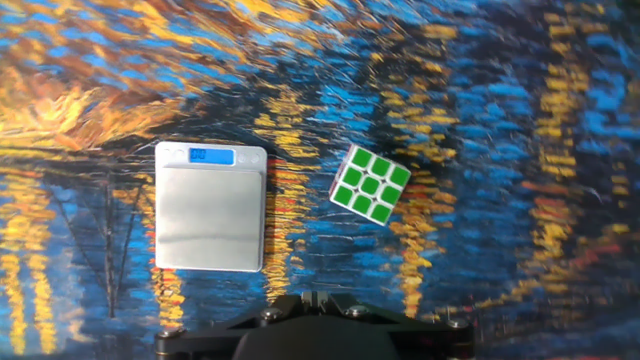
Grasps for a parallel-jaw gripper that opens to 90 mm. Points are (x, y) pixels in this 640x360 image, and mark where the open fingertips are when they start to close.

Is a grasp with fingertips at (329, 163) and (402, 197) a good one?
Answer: Yes

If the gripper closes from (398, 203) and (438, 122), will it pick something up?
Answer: No

